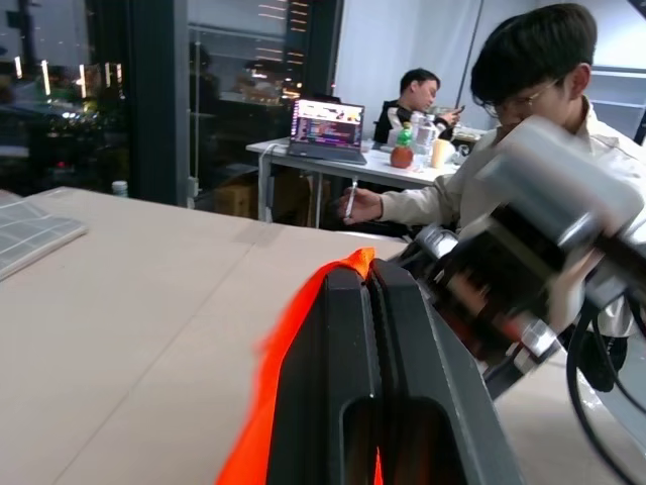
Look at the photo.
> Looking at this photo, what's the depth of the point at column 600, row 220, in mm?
126 mm.
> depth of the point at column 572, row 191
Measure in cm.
12.7 cm.
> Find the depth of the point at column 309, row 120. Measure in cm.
170.2 cm.
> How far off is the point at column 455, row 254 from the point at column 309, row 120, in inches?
64.1 in.
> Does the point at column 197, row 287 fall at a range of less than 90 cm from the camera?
Yes.
